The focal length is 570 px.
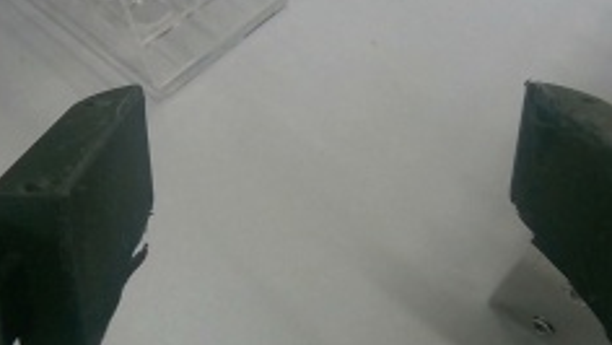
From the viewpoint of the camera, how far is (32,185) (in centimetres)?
7.0

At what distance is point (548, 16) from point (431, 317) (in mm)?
154

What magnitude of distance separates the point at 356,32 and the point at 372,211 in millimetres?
91

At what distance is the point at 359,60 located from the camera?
0.808 feet

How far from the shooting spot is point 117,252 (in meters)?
0.085

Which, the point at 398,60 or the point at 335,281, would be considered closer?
the point at 335,281

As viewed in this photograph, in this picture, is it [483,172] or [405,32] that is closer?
[483,172]

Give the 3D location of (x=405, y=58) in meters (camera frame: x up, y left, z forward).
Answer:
(0.050, -0.044, 0.246)

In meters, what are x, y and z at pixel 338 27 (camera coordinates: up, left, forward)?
(0.067, -0.015, 0.257)

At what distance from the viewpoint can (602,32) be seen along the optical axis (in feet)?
0.822

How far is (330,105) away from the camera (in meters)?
0.234

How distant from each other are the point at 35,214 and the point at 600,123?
0.079 metres

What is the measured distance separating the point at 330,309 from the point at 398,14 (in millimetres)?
142

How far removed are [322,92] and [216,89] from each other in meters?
0.046

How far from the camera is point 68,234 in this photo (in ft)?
0.229

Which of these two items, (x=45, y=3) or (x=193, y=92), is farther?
(x=45, y=3)

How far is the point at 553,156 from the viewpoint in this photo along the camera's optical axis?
0.299ft

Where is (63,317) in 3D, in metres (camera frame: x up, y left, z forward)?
(-0.019, 0.031, 0.073)

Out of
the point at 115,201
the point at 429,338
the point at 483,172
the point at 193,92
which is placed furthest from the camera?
the point at 193,92

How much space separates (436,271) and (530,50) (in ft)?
0.374

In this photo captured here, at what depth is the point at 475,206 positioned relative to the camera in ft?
0.681

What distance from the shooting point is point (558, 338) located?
17.5cm

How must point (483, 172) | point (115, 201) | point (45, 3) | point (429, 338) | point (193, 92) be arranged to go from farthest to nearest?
1. point (45, 3)
2. point (193, 92)
3. point (483, 172)
4. point (429, 338)
5. point (115, 201)
